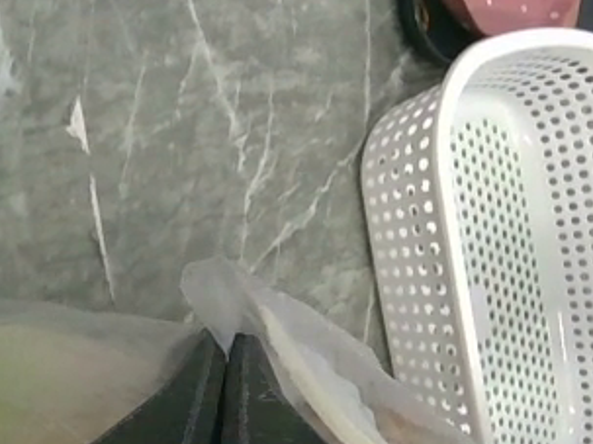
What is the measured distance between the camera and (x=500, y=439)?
557mm

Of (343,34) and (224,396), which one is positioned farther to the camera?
(343,34)

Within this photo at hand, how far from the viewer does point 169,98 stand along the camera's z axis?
15.74 inches

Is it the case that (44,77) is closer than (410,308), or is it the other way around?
(44,77)

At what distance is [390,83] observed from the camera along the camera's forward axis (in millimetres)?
513

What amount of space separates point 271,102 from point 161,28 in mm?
78

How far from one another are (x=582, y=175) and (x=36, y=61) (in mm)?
408

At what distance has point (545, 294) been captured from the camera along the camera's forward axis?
606 millimetres

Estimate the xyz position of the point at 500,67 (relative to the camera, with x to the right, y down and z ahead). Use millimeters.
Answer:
(131, -99, 505)

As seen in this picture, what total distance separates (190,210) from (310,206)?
84 mm

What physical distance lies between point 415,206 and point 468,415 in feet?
0.396

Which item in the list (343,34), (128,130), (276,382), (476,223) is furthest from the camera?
(476,223)

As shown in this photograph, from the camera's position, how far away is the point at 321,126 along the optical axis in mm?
470

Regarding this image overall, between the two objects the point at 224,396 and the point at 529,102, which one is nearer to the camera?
the point at 224,396

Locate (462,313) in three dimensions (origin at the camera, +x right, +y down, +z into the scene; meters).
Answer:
(0.087, 0.049, 0.405)

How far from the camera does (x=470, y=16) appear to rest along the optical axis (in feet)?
1.772

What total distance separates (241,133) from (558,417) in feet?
1.192

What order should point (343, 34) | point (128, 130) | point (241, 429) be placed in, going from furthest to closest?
point (343, 34)
point (128, 130)
point (241, 429)

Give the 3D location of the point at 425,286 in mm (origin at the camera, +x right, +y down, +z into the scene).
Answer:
(73, 37, 439)

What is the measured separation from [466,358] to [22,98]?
25.9 cm

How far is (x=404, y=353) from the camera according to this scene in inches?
18.52

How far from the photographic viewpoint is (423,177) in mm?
424

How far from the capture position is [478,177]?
561 millimetres
